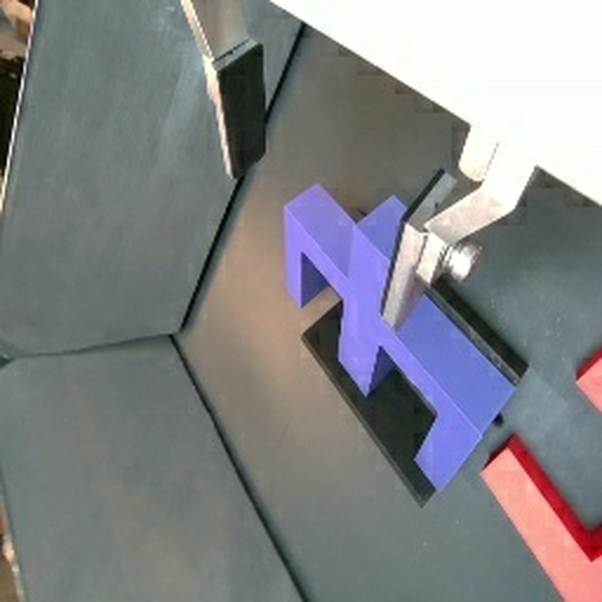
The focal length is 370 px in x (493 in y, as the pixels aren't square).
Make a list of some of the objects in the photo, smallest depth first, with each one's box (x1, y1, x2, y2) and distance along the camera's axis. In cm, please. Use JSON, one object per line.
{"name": "red plastic block", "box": [576, 350, 602, 412], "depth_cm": 18.2}
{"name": "red plastic block", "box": [482, 437, 602, 602], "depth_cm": 18.7}
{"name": "purple plastic block", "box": [285, 186, 515, 489], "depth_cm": 22.9}
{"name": "black plastic base", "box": [303, 280, 527, 506], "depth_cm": 25.1}

